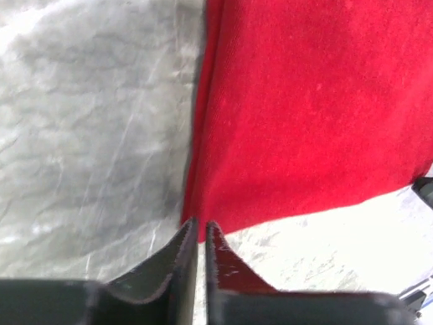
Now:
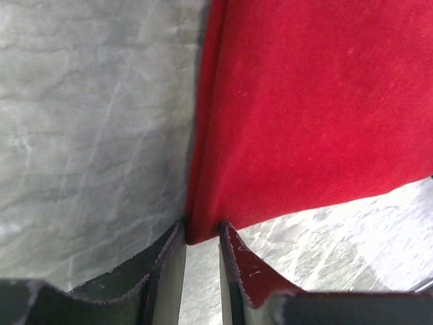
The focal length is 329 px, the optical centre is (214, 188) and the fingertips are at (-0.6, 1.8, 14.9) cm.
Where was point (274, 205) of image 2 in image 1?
[257, 213]
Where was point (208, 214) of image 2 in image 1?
[199, 220]
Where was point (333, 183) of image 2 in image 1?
[309, 194]
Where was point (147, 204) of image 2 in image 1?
[152, 211]
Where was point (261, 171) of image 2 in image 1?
[245, 184]
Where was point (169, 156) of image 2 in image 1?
[170, 172]
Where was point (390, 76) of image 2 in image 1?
[354, 106]
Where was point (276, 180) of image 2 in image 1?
[258, 192]
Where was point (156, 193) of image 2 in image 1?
[159, 203]
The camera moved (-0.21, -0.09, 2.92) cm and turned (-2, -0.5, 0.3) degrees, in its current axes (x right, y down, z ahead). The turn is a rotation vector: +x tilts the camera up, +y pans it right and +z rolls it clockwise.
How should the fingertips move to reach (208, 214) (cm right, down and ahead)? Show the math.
In image 1: (199, 220)
Lens distortion: small
Corrected for the turn = (199, 220) rotated by (2, 0.5, -0.3) degrees = (202, 209)
Disparity in x = 202 − 208 = -6 px, too small to triangulate
Estimated depth ≈ 15.0 cm
Right of the camera = (x − centre x) × depth / focal length = (208 − 214) × 15.0 / 329 = -0.3 cm
Down from the camera = (y − centre y) × depth / focal length = (214 − 188) × 15.0 / 329 = 1.2 cm
Offset = (right, down, depth) − fingertips = (-0.3, 1.2, 15.0) − (-0.6, 1.8, 14.9) = (0.3, -0.6, 0.1) cm
Between the fingers? maybe
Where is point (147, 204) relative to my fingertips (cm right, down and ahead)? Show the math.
In image 1: (152, 211)
Lens distortion: small
Corrected for the turn = (152, 211) rotated by (2, 0.5, -0.3) degrees = (155, 200)
Disparity in x = 155 − 147 = 8 px, too small to triangulate
Estimated depth ≈ 13.7 cm
Right of the camera = (x − centre x) × depth / focal length = (147 − 214) × 13.7 / 329 = -2.8 cm
Down from the camera = (y − centre y) × depth / focal length = (204 − 188) × 13.7 / 329 = 0.7 cm
Offset = (right, down, depth) − fingertips = (-2.8, 0.7, 13.7) − (-0.6, 1.8, 14.9) = (-2.2, -1.1, -1.2) cm
Between the fingers? maybe
